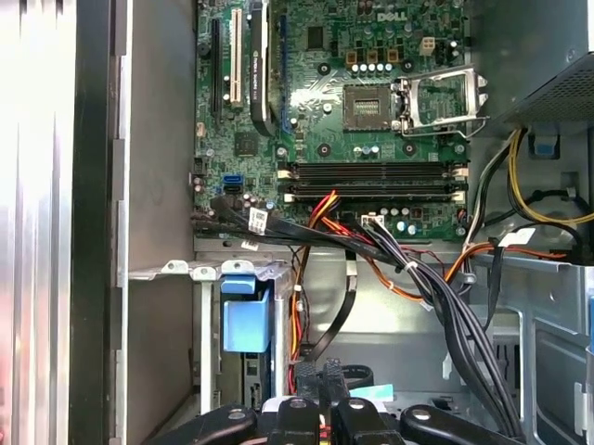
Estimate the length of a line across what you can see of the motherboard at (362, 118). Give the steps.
True span ≈ 23.4 cm
Edge pixels: (197, 113), (462, 121)
Apparent span = √((462 − 197)² + (121 − 113)²) = 265 px
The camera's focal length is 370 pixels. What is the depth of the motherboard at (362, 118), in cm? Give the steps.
Depth = focal length × true span ÷ apparent span = 370 × 23.4 ÷ 265 = 32.7 cm
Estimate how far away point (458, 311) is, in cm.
24.4
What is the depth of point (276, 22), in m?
0.288
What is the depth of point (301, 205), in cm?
33.0
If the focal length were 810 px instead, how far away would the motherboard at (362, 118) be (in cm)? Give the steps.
Depth = focal length × true span ÷ apparent span = 810 × 23.4 ÷ 265 = 71.5 cm
